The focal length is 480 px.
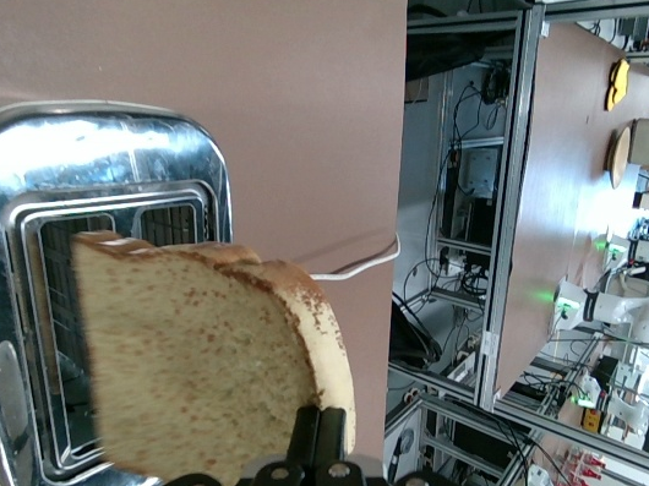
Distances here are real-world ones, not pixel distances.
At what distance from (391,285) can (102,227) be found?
24.96 inches

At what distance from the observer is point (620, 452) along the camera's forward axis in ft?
4.478

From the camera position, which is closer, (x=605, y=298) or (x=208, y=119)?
(x=208, y=119)

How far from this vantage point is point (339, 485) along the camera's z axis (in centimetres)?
10.8

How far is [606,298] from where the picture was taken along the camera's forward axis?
1.765m

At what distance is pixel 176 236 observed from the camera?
0.307 m

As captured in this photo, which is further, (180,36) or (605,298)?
(605,298)

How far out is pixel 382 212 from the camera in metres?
0.778

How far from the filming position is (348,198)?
2.313 feet

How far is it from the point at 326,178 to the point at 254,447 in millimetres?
518

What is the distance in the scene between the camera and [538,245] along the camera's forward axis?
150.2cm

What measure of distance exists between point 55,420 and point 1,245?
0.331 ft

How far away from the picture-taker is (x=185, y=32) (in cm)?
47.0

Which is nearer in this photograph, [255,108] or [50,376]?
[50,376]

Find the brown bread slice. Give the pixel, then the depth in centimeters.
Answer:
(196, 356), 18.5 centimeters

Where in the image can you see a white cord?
[352, 272]

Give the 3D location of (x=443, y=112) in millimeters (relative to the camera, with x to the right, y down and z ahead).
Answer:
(552, -604, 2175)

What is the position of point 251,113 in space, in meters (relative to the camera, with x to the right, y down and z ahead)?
(-0.082, -0.147, 0.547)

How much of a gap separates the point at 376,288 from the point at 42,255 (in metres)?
0.616
